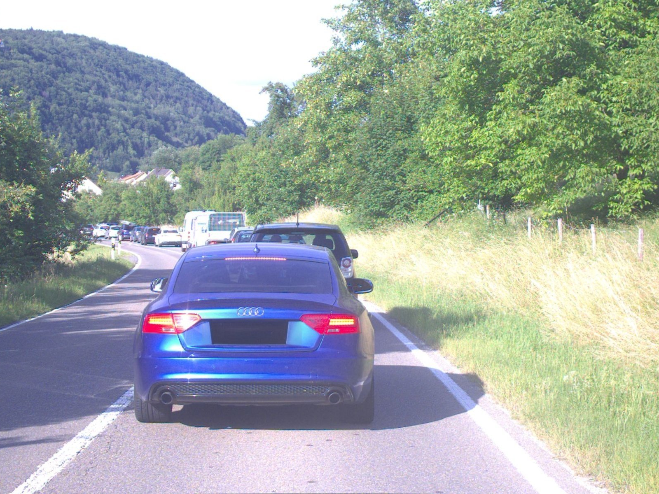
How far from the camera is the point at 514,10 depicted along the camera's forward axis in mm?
35940

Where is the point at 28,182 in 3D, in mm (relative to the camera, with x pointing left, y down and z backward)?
(7970, -1685, -37212)

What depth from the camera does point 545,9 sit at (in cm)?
3431

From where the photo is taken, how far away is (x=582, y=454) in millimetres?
9325

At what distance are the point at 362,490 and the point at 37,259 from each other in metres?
28.9

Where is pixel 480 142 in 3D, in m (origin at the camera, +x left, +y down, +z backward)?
(-4.09, -2.82, -38.43)

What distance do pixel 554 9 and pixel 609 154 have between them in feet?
12.6

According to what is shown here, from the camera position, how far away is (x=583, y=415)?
10.8 m

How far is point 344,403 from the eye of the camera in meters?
10.1

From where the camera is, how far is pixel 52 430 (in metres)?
10.5

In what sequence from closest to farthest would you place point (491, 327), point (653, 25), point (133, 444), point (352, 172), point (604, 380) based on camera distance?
point (133, 444) < point (604, 380) < point (491, 327) < point (653, 25) < point (352, 172)

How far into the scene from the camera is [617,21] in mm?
34969

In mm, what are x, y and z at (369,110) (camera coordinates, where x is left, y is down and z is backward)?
(-1982, -6722, -69924)

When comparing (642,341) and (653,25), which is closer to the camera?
(642,341)

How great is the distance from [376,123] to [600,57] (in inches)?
1107

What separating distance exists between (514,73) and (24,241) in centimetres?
1304

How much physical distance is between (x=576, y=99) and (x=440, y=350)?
631 inches

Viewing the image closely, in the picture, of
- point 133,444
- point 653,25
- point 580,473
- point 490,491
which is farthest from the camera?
point 653,25

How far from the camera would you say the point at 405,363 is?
16.0m

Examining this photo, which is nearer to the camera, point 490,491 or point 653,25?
point 490,491

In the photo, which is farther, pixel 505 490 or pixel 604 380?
pixel 604 380

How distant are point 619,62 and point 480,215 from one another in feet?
40.1

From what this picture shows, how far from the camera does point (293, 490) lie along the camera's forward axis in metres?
8.13
